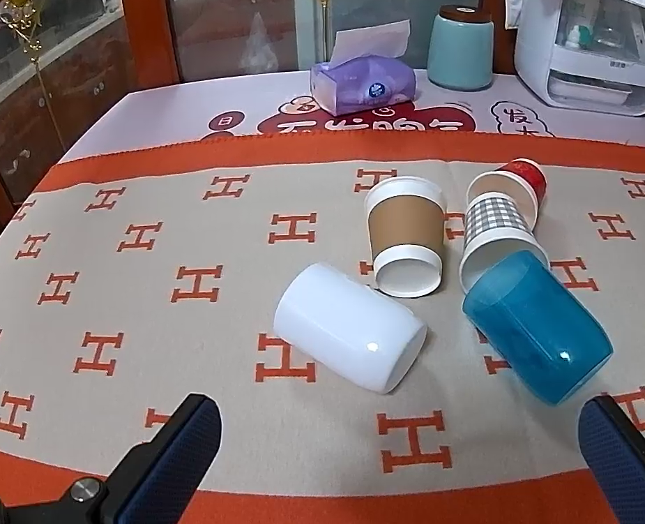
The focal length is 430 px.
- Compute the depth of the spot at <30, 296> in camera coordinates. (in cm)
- 39.8 cm.
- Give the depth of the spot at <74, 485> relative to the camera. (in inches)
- 2.8 in.
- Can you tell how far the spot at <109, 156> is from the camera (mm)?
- 594 mm.
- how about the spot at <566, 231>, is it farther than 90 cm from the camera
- No.
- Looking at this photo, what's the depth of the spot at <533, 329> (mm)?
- 262 mm.
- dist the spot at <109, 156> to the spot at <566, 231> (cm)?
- 63.3 cm.
